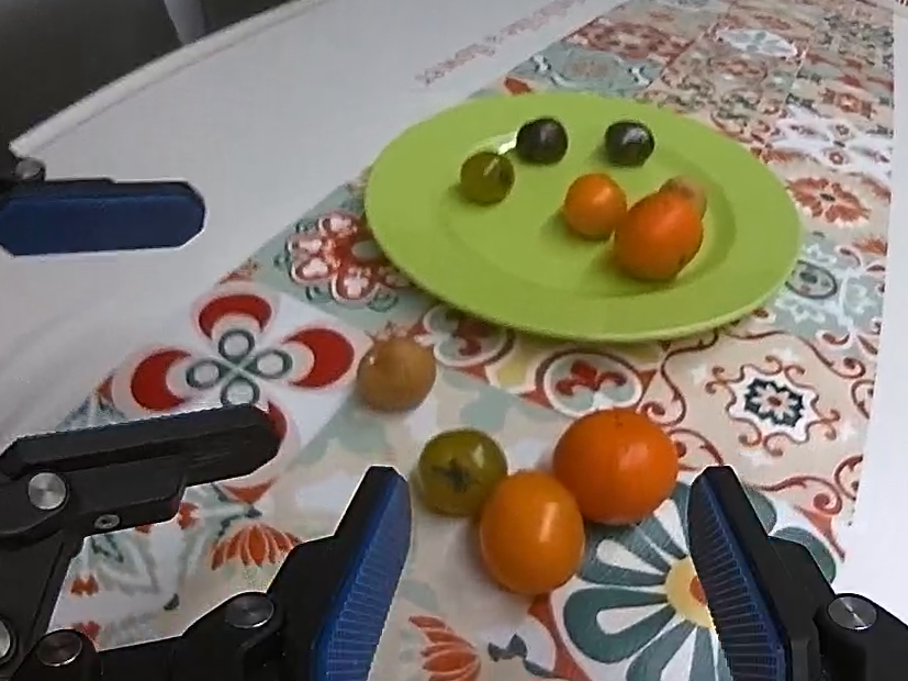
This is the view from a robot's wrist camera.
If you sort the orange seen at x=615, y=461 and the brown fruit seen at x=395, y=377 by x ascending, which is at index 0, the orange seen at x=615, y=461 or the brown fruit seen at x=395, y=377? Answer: The brown fruit.
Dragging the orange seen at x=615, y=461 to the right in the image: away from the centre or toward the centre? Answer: Away from the centre.
